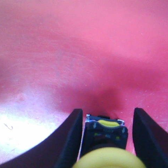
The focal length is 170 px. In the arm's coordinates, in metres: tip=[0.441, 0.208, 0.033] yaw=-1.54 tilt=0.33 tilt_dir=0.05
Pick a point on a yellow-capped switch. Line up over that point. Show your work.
Yellow-capped switch: at (105, 139)
Spot straight below the gripper: (107, 122)
Error right in the picture ≈ -0.002 m
Error up in the picture ≈ -0.007 m
Picture right, in the arm's axes = (cos(yaw), sin(yaw)) = (cos(-1.54), sin(-1.54)) = (0.031, -1.000)
Picture up, in the arm's axes = (-sin(yaw), cos(yaw)) = (1.000, 0.031)
Move = error right · picture right + error up · picture up = -0.002 · (0.031, -1.000) + (-0.007) · (1.000, 0.031) = (-0.007, 0.002) m
Goal = tip + move = (0.441, 0.208) + (-0.007, 0.002) = (0.434, 0.210) m
Distance to move = √((-0.007)² + 0.002²) = 0.007 m
Lined up before the move (within 0.02 m)? 0.007 < 0.02, so yes
